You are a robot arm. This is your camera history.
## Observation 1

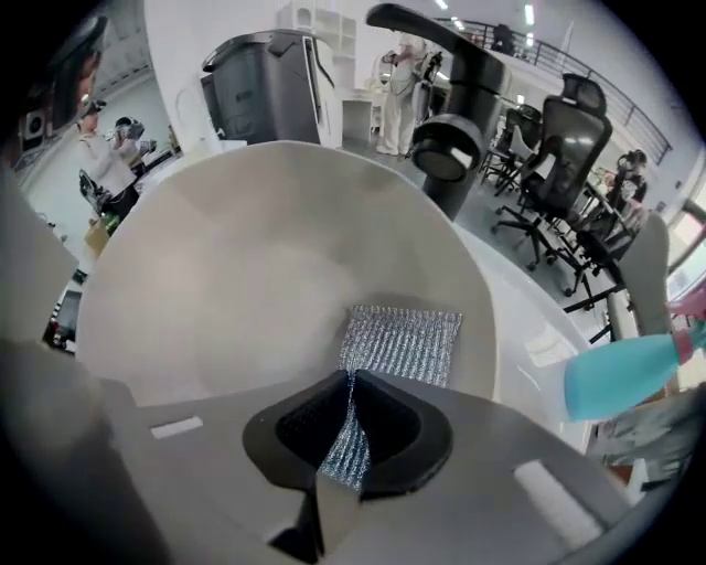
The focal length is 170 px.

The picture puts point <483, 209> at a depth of 46.5 inches.
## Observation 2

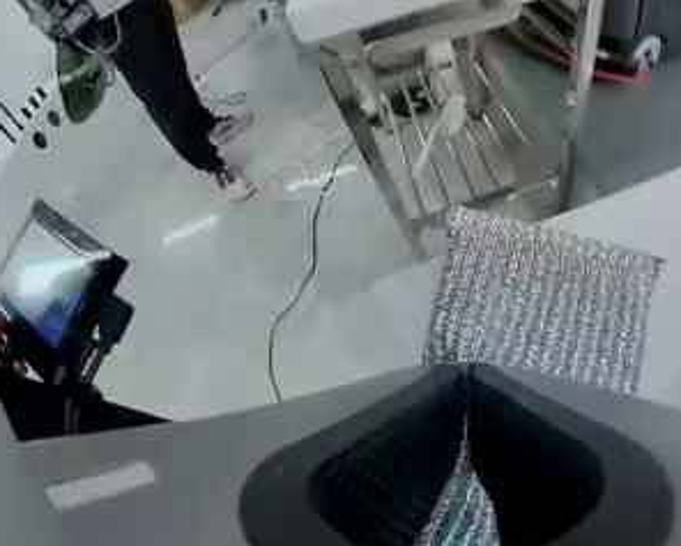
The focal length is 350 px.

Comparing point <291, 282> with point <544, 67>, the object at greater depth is point <291, 282>.
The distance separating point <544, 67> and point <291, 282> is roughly 41.3 inches.
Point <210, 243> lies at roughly 54.3 inches from the camera.
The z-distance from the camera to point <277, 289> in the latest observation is 46.6 inches.
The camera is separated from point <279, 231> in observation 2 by 49.8 inches.
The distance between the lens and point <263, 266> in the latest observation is 48.7 inches.
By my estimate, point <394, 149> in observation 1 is 69.7 inches from the camera.
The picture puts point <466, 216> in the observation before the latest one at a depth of 42.6 inches.
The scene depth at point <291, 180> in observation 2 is 52.2 inches.
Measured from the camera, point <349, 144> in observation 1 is 76.9 inches away.
